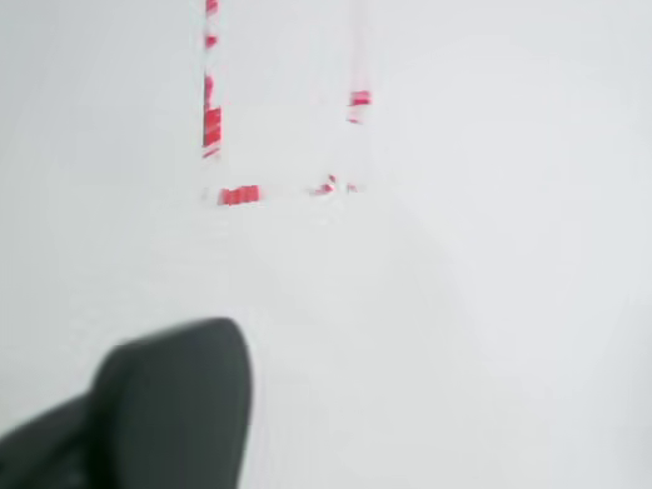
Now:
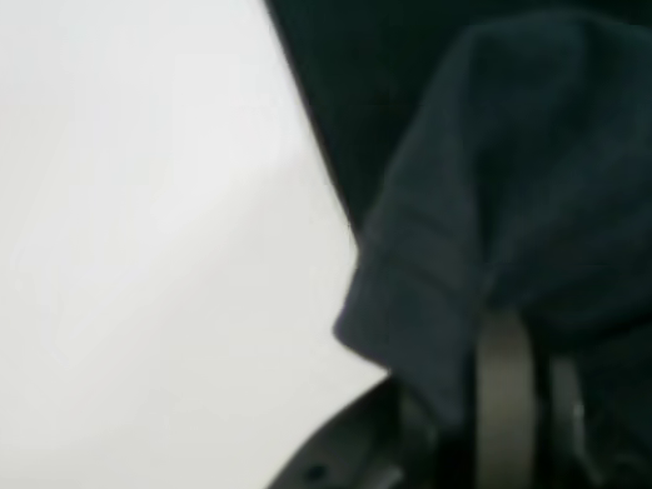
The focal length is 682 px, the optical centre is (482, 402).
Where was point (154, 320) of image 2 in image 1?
out of view
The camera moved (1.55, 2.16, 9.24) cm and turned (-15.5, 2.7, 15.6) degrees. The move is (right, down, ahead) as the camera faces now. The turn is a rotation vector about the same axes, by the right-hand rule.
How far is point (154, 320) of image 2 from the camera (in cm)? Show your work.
Match in image 1: out of view, so can't triangulate
Depth by eye ≈ 19.7 cm
